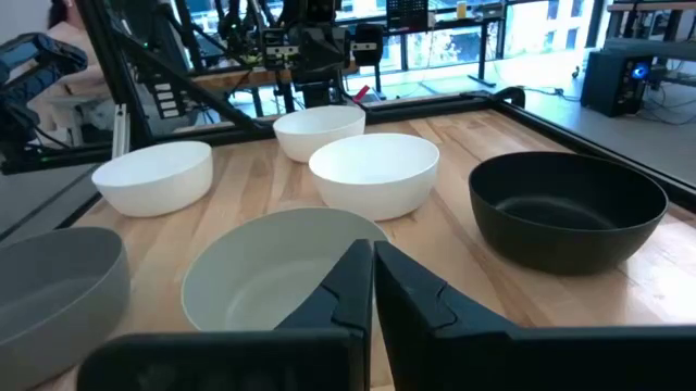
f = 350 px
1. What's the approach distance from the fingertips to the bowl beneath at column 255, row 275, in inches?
7 in
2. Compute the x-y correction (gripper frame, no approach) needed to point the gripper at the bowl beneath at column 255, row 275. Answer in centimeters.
10 cm to the left, 13 cm down
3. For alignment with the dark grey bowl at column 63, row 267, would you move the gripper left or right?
Left
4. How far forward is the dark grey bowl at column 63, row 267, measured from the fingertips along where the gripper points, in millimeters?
206 mm
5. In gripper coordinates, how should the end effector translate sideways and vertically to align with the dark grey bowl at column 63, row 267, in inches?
12 in to the left, 5 in down
